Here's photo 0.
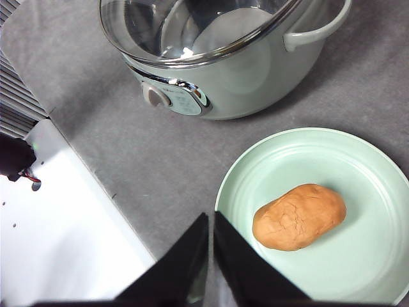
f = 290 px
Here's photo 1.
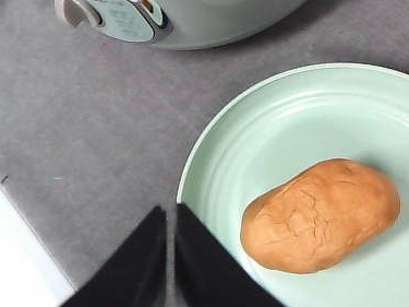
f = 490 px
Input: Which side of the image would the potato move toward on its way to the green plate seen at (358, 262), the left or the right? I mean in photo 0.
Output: Right.
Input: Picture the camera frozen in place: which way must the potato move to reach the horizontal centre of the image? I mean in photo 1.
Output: Left.
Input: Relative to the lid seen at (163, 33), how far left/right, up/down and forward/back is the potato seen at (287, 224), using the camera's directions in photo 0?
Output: Right: 13.7 cm / down: 23.5 cm / back: 14.0 cm.
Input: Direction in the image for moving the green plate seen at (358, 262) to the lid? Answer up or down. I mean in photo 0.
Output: Up.
